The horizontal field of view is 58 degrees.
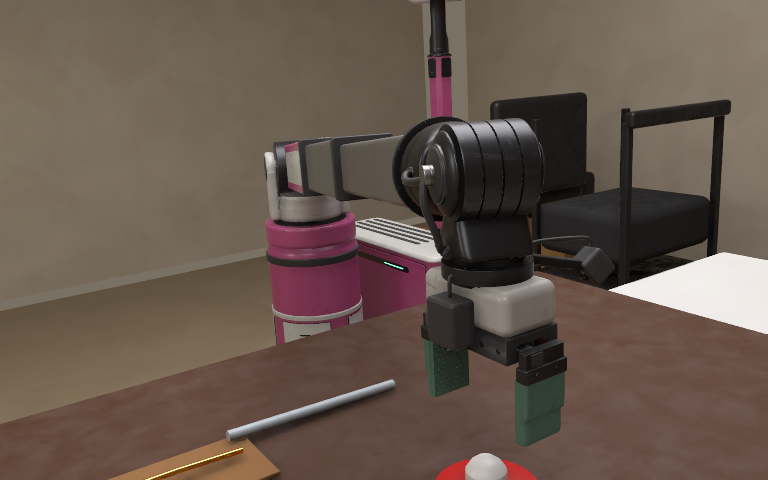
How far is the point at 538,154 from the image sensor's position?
486 millimetres

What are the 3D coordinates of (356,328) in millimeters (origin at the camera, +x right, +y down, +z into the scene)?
(-43, 139, 1102)

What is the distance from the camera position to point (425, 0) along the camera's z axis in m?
1.510

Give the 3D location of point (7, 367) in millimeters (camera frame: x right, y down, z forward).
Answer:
(-1592, 539, 2959)

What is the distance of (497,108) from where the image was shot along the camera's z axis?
3.036 meters

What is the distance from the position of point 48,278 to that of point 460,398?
3.756 m

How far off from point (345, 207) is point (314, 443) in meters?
0.966

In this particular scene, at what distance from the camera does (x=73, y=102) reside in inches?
154.99

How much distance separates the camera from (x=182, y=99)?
4273 mm

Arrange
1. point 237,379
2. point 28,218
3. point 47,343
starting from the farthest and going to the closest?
point 28,218 > point 47,343 > point 237,379

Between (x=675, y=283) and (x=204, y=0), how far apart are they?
12.169ft

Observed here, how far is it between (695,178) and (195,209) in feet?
9.530

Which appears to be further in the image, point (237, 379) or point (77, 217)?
point (77, 217)

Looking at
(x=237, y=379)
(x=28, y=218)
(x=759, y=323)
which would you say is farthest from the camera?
(x=28, y=218)

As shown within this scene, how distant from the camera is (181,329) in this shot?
3.286 metres

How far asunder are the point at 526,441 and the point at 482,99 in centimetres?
429.4

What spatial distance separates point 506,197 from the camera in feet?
1.603

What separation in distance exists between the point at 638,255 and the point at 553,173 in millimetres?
789

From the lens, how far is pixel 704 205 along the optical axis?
279.9 centimetres

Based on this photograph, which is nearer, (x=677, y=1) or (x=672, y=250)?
(x=672, y=250)

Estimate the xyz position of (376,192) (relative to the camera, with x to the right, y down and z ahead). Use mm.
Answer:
(-8, -50, 743)

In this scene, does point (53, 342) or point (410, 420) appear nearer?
point (410, 420)

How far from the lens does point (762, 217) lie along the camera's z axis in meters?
3.208
